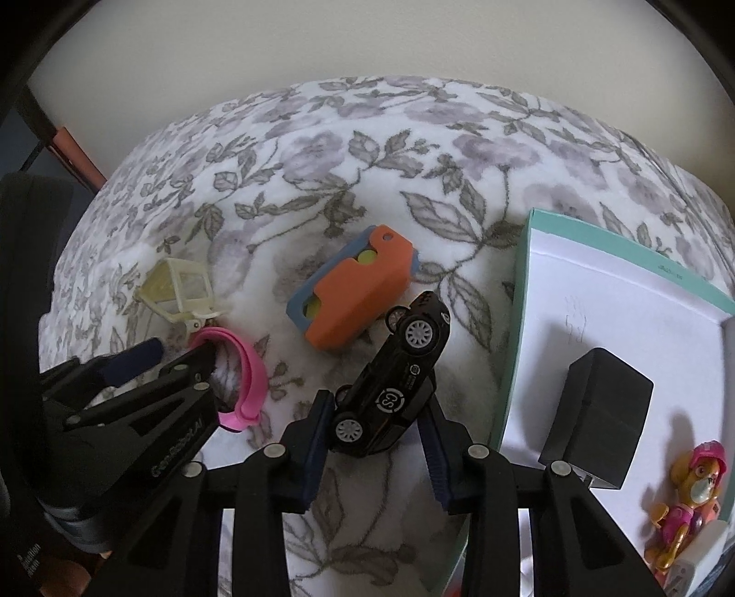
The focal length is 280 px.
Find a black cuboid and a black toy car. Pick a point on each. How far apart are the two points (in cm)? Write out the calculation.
Black cuboid: pixel (602, 413), depth ≈ 8.1 cm
Black toy car: pixel (390, 376), depth ≈ 10.4 cm
Offset across the image ≈ 8.6 cm
Depth offset = 10.4 − 8.1 = 2.3 cm
Total distance = √(offset across the image² + depth offset²) = √(8.6² + 2.3²) = 8.9 cm
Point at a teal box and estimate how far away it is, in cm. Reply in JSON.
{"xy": [519, 330], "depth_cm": 10.3}
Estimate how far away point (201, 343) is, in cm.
14.9
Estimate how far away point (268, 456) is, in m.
0.071
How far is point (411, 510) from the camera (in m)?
0.111
